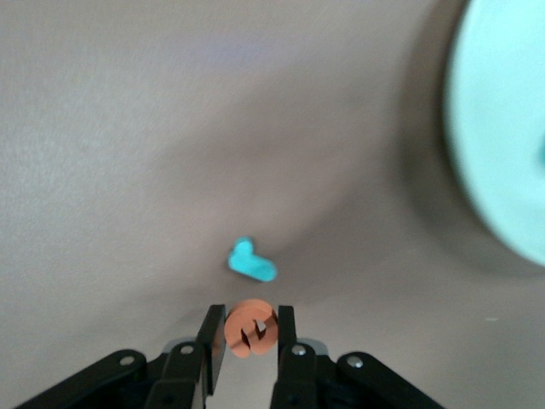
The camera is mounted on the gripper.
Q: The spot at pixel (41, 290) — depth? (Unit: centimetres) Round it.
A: 17 cm
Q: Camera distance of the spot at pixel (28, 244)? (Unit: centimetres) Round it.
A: 16 cm
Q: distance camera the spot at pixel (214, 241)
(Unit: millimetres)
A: 175 mm
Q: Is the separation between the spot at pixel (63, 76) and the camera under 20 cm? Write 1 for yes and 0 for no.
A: 1
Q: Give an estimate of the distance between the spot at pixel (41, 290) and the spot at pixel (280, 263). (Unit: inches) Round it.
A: 5 in
